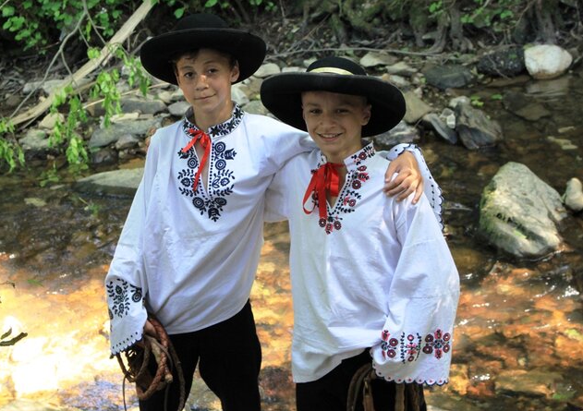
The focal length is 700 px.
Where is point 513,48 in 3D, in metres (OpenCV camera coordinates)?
(2.52, -1.78, 7.99)

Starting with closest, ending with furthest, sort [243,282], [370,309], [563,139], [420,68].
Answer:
[370,309], [243,282], [563,139], [420,68]

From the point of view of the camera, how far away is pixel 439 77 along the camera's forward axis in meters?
7.81

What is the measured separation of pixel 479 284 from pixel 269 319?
1410 mm

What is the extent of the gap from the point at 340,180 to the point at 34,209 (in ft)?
15.6

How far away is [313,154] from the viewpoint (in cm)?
218

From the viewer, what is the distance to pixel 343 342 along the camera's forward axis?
2000 millimetres

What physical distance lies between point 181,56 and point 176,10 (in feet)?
23.6

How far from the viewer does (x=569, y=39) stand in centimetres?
817

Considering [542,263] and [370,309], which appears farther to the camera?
[542,263]

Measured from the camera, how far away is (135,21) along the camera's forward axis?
8.32 metres

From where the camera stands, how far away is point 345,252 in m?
2.00

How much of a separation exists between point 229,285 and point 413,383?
0.71 m

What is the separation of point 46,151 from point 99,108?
34.0 inches

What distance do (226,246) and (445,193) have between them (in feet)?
12.7

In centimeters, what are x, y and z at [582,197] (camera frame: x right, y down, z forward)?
(216, -6, 523)

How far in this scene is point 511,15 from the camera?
8.32m

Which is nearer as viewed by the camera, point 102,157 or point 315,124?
point 315,124

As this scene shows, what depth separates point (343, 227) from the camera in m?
2.01

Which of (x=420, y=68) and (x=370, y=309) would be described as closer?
(x=370, y=309)

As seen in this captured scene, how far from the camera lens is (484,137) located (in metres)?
6.56

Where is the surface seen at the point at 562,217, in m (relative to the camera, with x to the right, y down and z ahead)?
(1.98, 0.09, 5.14)

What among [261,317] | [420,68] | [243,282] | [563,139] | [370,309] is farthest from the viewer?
[420,68]
